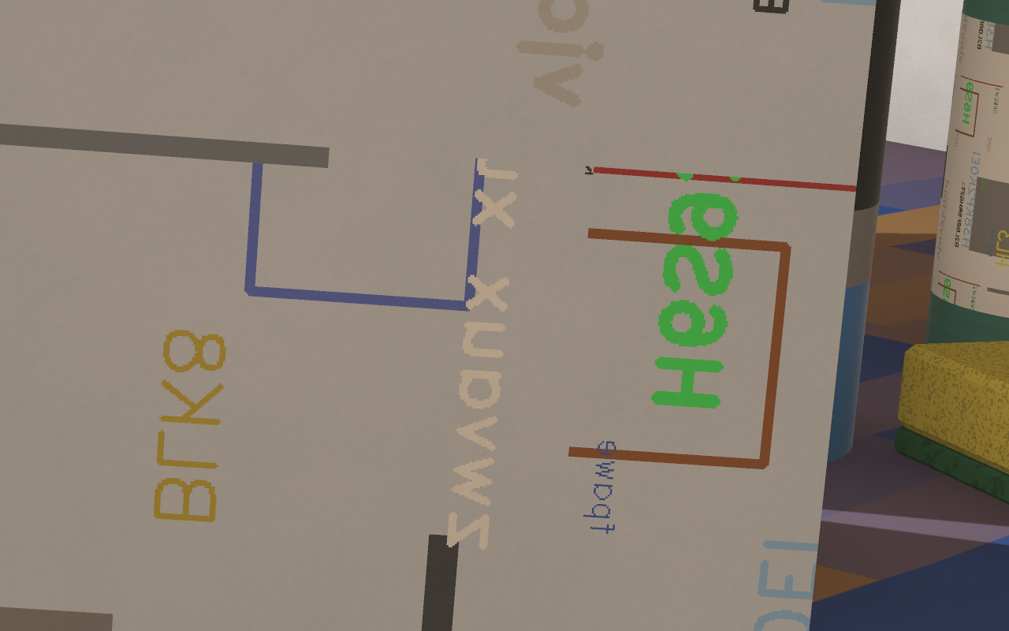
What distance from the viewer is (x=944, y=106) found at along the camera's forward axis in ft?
3.845

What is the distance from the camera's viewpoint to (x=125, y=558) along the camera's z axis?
1.283 feet

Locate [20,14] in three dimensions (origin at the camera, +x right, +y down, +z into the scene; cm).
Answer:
(-5.9, -3.7, 37.6)

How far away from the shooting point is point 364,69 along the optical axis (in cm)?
37.9

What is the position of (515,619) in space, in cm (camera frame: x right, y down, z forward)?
(0.1, 3.9, 39.5)

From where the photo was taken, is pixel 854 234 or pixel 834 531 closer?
pixel 834 531

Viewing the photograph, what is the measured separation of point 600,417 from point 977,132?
42.1 centimetres

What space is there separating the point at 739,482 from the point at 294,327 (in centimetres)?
6.0

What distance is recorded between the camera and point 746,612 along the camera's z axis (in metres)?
0.397

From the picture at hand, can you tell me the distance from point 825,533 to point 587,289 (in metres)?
0.256

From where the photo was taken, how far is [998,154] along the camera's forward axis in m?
0.787

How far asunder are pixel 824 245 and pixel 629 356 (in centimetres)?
2.8

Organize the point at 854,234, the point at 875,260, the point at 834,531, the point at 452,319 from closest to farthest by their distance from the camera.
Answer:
the point at 452,319, the point at 834,531, the point at 854,234, the point at 875,260

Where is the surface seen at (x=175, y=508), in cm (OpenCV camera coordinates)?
(-4.2, 2.4, 39.0)

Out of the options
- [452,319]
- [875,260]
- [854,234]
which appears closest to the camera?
[452,319]

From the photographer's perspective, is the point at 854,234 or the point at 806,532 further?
the point at 854,234

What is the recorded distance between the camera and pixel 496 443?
39.0 cm

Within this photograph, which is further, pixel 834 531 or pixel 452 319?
pixel 834 531

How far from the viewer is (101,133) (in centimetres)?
37.9

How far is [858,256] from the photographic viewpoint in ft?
2.241

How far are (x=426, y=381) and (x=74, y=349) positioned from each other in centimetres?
4.4

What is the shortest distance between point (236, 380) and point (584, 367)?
1.73 inches

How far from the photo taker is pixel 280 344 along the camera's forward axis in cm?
38.6
